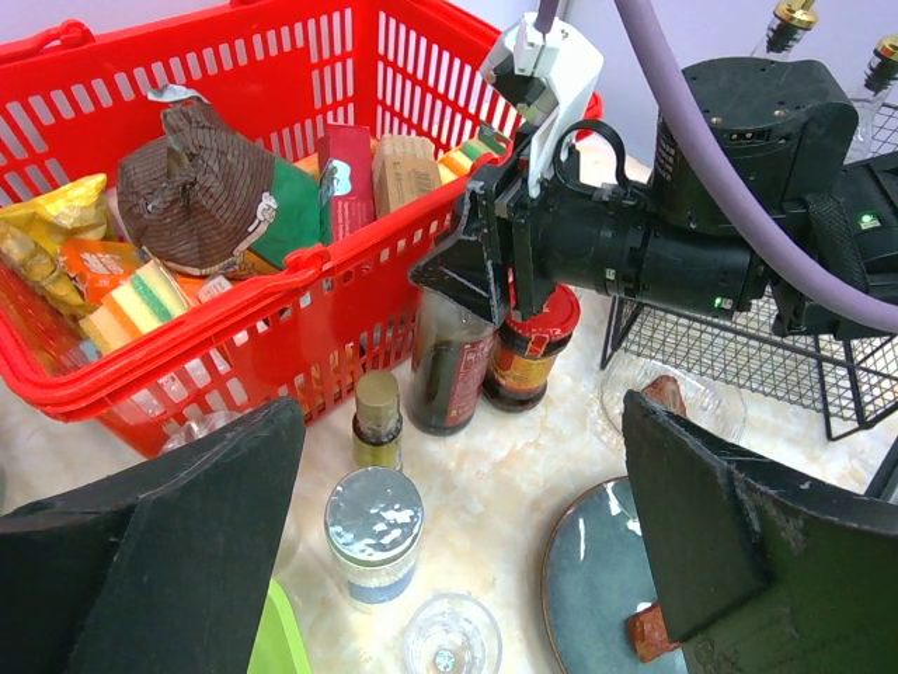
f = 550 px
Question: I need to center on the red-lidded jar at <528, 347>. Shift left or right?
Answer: right

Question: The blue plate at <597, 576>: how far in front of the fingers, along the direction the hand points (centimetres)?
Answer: 5.7

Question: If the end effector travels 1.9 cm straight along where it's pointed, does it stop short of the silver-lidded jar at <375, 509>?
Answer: Yes

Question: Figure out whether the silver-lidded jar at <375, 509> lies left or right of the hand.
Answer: left

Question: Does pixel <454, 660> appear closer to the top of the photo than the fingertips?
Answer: No

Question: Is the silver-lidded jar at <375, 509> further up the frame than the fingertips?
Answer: No

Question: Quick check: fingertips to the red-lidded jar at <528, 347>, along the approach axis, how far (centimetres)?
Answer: 20.1

